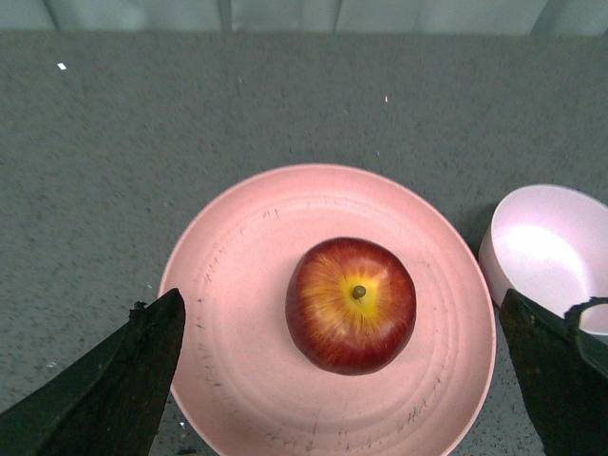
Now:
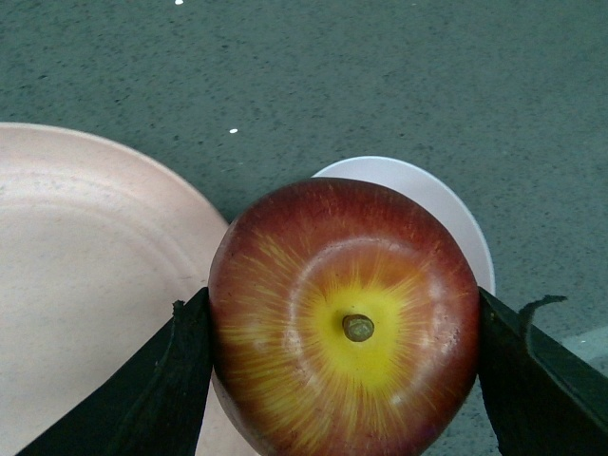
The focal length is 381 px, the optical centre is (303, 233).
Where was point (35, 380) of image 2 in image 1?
hidden
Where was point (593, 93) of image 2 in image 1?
out of view
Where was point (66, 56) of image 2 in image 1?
[329, 133]
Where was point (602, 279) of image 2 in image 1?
out of view
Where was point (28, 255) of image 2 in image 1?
hidden
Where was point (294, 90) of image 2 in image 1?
[468, 151]
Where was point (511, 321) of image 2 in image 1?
on the gripper
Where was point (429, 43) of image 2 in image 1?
[566, 116]
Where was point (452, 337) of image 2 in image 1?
moved
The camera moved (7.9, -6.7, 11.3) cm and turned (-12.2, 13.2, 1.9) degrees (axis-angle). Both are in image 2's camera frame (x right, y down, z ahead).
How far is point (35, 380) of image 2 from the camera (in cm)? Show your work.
In image 1: hidden, so can't triangulate
Depth by eye ≈ 16.2 cm
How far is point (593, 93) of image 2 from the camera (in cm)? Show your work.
In image 1: out of view, so can't triangulate
Depth by eye ≈ 37.5 cm
